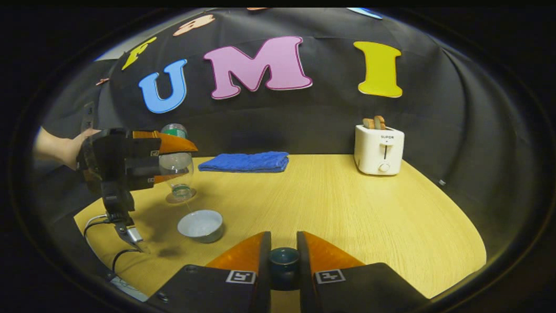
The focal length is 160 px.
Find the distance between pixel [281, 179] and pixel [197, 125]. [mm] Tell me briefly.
Around 479 millimetres.

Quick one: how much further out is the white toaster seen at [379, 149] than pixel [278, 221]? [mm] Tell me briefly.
by 105 millimetres

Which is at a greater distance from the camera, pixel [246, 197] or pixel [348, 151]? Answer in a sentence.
Pixel [348, 151] is more distant.

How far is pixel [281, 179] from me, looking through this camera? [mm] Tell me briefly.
441 millimetres or so.

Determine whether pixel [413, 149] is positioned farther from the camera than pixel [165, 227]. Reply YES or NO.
YES

